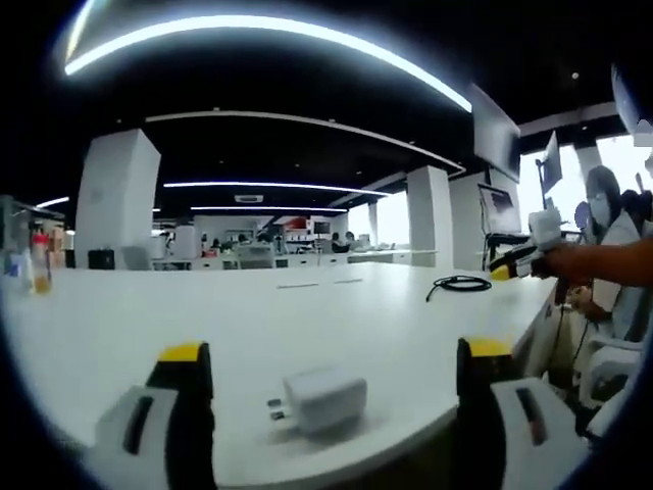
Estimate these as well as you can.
Query: closest to cam between the spot at pixel (444, 260) and the spot at pixel (260, 117)?
Result: The spot at pixel (260, 117).
Query: Compare the spot at pixel (231, 359) with the spot at pixel (472, 236): which one is closer to the camera?
Result: The spot at pixel (231, 359).
Query: What distance separates the spot at pixel (298, 418) from the spot at pixel (300, 264)?
Result: 2.60 m.
Query: From where the camera sits, does the spot at pixel (278, 231) lie nearer than the spot at pixel (298, 418)? True or false?
Result: False.
Query: What distance separates the spot at pixel (472, 236) from the spot at pixel (260, 117)?
Result: 4.99 m.
Query: Say the depth of the spot at pixel (300, 264).
Result: 2.67 m.
